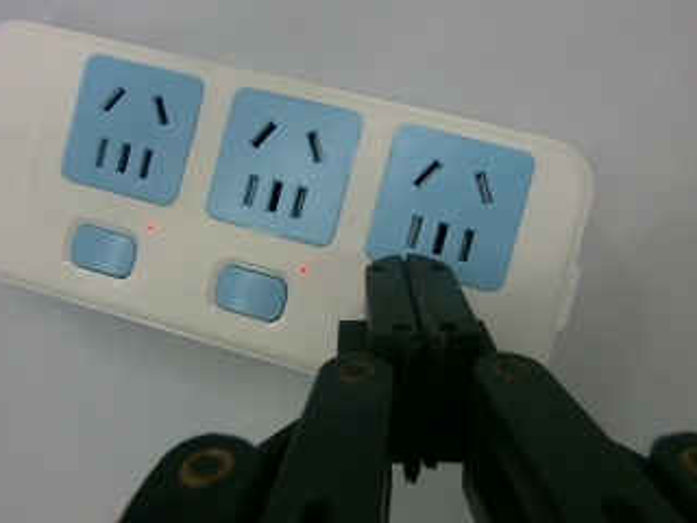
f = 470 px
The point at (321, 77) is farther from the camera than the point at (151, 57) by 0.024m.
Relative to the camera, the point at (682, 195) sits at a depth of 0.134m.
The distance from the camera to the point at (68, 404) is 0.161m.
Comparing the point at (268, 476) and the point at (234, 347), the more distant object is the point at (234, 347).
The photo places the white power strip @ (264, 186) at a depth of 0.120m.
